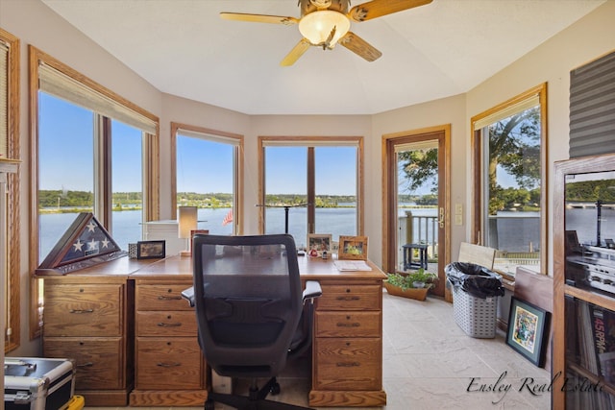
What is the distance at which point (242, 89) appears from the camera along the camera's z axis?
3.41 metres

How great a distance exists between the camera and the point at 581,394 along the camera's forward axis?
1431 millimetres

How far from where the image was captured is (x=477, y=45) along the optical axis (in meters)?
2.50

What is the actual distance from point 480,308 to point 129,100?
3.74 metres

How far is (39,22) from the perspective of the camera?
1.79 m

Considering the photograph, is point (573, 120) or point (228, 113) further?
point (228, 113)

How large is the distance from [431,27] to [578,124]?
4.32 feet

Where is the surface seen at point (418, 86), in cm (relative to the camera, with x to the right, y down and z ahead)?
(128, -137, 331)

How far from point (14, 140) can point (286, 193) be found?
284 centimetres

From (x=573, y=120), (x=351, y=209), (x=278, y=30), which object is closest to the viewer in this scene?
(x=573, y=120)

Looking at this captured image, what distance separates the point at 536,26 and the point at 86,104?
3431mm

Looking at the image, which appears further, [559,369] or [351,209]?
[351,209]

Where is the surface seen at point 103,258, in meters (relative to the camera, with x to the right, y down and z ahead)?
(-1.52, 0.40, 2.13)

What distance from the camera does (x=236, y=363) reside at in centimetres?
136

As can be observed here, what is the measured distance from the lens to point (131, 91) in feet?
8.77

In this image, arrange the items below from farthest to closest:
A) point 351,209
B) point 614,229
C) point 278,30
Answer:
1. point 351,209
2. point 278,30
3. point 614,229

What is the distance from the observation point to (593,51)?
1947mm

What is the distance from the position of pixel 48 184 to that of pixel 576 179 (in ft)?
10.4

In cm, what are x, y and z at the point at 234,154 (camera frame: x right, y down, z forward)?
(-100, -71, 397)

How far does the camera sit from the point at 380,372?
1.78 meters

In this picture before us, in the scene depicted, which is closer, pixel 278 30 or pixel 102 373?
pixel 102 373

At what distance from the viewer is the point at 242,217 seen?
3.95 meters

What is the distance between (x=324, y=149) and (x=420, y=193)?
145 centimetres
